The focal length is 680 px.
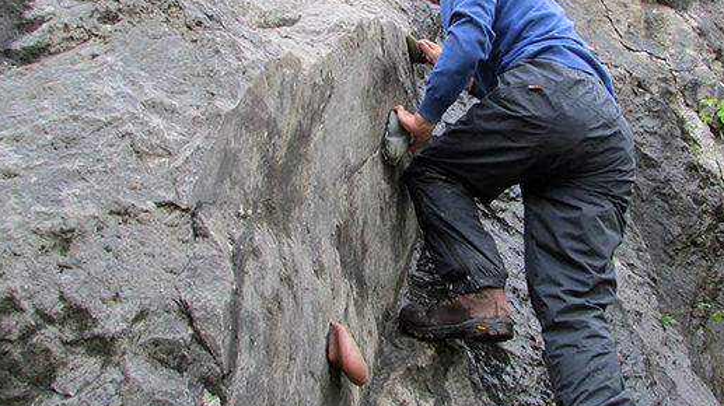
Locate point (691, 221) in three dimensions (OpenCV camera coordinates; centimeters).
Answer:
(178, 10, 359)

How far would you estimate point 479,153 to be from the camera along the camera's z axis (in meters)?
2.41

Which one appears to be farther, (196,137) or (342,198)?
(342,198)

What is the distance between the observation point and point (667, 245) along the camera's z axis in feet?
11.8

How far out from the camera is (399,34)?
9.23 ft

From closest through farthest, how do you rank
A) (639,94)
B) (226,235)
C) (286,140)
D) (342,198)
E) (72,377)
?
(72,377)
(226,235)
(286,140)
(342,198)
(639,94)

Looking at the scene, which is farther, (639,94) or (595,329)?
(639,94)

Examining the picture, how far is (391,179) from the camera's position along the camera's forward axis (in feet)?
8.65

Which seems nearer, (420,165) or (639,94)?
(420,165)

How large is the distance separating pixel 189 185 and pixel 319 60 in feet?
2.27

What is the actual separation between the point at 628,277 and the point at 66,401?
9.03 ft

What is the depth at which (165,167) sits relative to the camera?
1.49m

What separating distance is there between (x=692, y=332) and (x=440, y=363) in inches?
68.2

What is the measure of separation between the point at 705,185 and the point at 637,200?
38 cm

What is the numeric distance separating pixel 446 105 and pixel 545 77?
365 millimetres

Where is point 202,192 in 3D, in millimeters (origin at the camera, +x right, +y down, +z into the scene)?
(-349, -24, 1518)

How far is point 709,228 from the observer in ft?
11.8

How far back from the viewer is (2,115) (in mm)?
1474

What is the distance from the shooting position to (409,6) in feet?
11.8

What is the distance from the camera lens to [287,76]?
1.84 meters

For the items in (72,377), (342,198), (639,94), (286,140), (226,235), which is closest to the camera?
(72,377)

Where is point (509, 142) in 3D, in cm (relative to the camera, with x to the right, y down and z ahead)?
(51, -21, 232)

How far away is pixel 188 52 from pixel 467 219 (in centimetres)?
120
